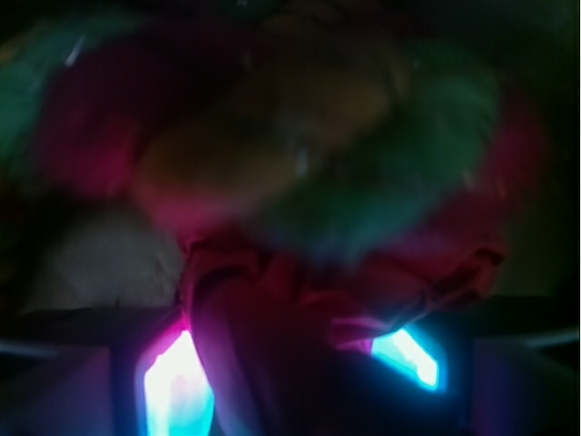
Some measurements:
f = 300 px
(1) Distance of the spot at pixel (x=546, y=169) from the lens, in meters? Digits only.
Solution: 0.077
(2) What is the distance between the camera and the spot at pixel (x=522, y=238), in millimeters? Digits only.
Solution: 78
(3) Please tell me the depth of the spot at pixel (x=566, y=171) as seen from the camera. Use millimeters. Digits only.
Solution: 77
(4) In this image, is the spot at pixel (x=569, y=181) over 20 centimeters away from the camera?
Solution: no
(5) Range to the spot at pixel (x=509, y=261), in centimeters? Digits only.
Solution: 7.8
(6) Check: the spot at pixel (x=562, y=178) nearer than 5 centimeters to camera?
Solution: no
